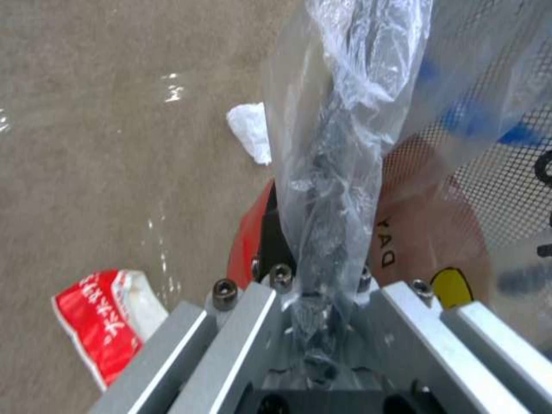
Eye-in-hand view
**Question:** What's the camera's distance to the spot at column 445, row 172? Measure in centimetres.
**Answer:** Approximately 21 centimetres.

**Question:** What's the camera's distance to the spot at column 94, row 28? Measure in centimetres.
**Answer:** Approximately 51 centimetres.

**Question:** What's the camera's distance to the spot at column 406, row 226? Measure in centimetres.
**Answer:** Approximately 24 centimetres.

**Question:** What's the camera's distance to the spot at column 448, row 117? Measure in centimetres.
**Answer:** Approximately 19 centimetres.

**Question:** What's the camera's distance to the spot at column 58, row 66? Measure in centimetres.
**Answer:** Approximately 48 centimetres.

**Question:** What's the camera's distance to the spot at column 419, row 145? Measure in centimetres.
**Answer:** Approximately 21 centimetres.

